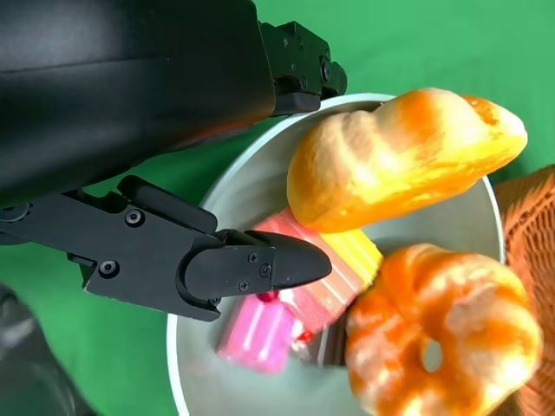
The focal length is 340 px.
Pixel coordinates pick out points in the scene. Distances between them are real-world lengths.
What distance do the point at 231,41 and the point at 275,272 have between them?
8.3 centimetres

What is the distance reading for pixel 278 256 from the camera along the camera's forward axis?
0.442 feet

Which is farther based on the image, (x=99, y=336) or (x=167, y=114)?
(x=99, y=336)

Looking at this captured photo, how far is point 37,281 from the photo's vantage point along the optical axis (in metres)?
0.19

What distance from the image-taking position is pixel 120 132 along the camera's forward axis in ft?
0.23

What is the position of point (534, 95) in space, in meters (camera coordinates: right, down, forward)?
(0.273, -0.123, 0.365)

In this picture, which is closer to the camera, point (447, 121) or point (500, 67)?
point (447, 121)

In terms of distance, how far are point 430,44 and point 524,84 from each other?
0.470 feet

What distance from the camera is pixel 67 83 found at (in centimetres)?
6.1

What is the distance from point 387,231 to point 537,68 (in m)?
0.29

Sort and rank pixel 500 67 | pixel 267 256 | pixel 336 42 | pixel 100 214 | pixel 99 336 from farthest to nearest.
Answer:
pixel 500 67 → pixel 336 42 → pixel 99 336 → pixel 267 256 → pixel 100 214

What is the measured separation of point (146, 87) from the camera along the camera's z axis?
0.07 meters

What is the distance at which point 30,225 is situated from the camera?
82 mm

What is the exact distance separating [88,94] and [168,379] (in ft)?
0.71

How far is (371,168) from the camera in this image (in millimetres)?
143

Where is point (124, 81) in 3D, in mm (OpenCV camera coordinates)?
(-32, -26, 68)

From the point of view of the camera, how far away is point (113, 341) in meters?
0.21
